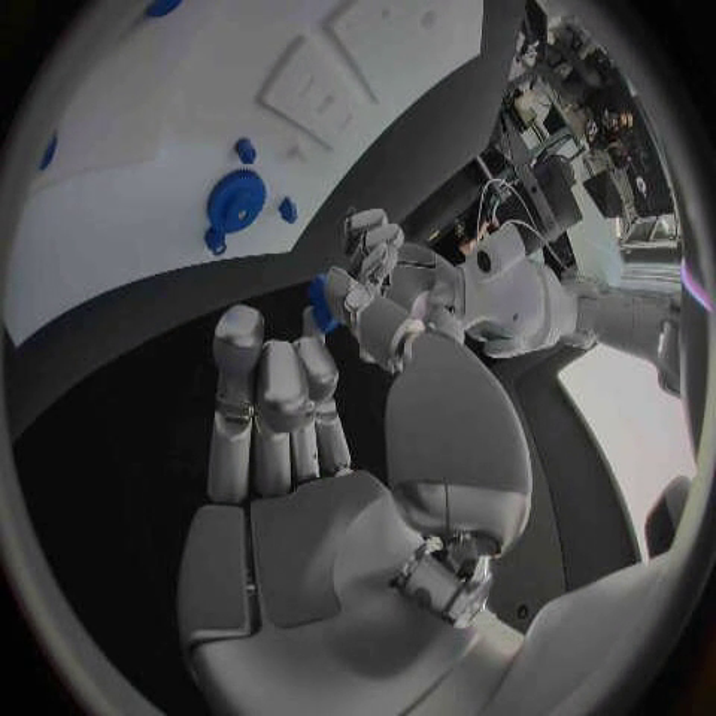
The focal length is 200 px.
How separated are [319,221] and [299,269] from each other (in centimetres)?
13.6

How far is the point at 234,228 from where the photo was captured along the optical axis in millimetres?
167

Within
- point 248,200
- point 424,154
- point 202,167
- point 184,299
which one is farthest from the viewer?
point 424,154

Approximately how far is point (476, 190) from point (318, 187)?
4.644 feet

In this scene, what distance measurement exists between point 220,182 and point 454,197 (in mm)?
1462

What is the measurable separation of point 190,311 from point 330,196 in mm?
266

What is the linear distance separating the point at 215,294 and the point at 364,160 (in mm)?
287

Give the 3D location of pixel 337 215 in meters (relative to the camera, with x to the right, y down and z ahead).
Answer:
(-0.027, -0.217, 0.348)

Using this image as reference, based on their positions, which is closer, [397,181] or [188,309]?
[188,309]

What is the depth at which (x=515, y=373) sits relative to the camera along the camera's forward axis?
216.4 cm

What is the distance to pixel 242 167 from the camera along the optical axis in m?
0.13

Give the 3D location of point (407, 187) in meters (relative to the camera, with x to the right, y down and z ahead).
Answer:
(0.136, -0.332, 0.413)

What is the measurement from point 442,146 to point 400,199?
16.1 centimetres

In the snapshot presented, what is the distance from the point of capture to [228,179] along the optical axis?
5.07 inches

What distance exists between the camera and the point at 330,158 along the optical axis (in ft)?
0.65

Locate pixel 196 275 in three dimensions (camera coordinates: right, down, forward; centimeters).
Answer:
(-20.2, -8.5, 20.6)

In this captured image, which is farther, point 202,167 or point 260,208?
point 260,208

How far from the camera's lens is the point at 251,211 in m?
0.17

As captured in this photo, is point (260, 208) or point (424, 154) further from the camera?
point (424, 154)

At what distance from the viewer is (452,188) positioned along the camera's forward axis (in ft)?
3.47

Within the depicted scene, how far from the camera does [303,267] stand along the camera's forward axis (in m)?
0.46

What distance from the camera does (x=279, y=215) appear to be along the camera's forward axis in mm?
231

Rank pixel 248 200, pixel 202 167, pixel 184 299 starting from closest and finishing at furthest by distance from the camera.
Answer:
1. pixel 202 167
2. pixel 248 200
3. pixel 184 299
